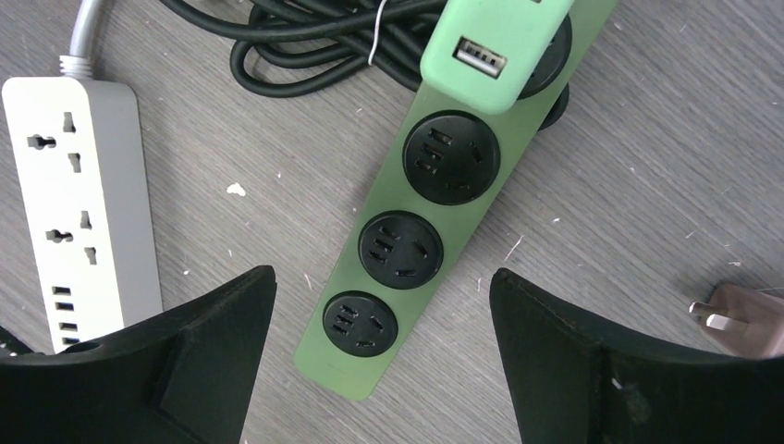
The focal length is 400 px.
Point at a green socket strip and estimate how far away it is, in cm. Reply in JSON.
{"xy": [349, 374], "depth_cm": 20.2}
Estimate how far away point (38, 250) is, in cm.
21.4
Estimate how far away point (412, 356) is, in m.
0.229
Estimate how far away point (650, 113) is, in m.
0.182
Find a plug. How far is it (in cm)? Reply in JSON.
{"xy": [491, 39], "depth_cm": 9.2}
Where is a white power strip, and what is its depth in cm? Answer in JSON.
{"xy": [72, 116], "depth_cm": 19.2}
